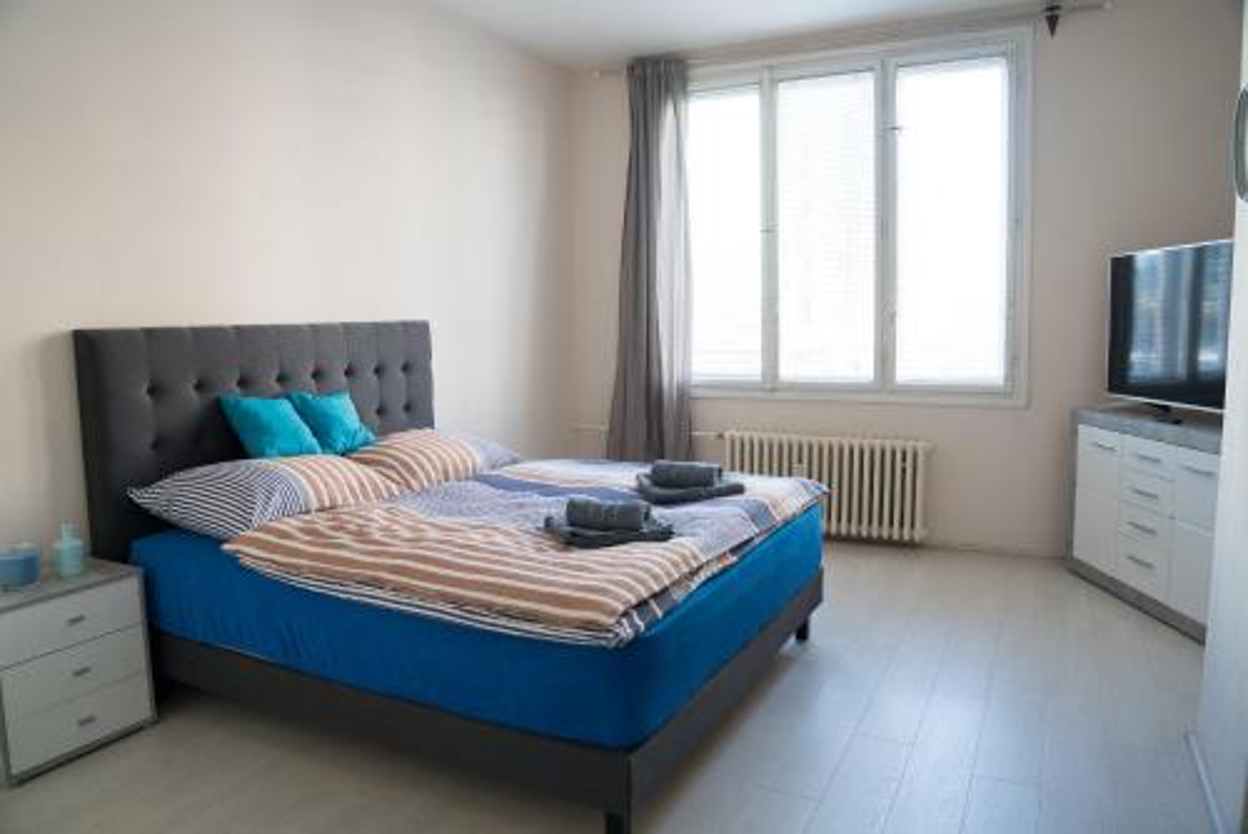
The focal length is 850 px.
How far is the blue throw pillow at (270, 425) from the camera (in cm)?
300.2
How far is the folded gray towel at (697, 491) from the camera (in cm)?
298.2
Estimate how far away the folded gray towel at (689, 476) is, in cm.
307.6
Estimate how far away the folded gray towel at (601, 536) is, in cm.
242.0
